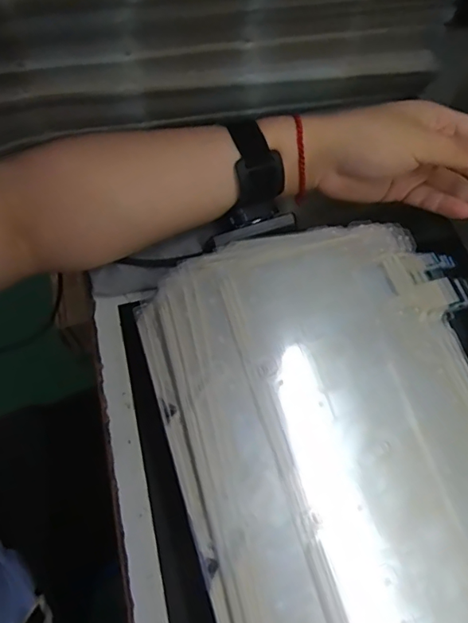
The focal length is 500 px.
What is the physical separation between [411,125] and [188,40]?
0.633 ft

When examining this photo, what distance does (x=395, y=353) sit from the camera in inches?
13.18

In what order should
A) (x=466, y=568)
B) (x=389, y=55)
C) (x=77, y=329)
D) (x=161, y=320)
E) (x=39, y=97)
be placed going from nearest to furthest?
(x=466, y=568)
(x=161, y=320)
(x=39, y=97)
(x=389, y=55)
(x=77, y=329)

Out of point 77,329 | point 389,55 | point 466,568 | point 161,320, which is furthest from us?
point 77,329

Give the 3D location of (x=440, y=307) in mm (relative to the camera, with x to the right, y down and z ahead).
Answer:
(141, -3, 352)

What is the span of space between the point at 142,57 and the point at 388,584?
40.5cm

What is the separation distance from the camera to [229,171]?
1.168ft

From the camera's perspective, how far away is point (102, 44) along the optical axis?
38.1 cm

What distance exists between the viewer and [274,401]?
31.7 centimetres

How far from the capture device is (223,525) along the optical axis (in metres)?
0.29

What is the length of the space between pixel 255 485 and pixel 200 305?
0.12 meters

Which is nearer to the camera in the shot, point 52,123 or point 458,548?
point 458,548

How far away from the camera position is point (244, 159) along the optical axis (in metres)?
0.36

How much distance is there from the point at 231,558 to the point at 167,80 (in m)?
0.36

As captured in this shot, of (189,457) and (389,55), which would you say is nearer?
(189,457)

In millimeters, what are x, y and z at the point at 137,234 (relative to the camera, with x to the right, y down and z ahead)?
(-75, -60, 378)

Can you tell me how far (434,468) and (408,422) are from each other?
28mm

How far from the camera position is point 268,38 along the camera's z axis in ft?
1.38

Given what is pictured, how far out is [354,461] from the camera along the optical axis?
0.30 m

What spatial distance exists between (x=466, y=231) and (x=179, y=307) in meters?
0.26

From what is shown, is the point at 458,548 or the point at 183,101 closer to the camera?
the point at 458,548

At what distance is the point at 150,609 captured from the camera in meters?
0.32

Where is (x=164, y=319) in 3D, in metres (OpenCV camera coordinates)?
(-0.049, 0.005, 0.346)
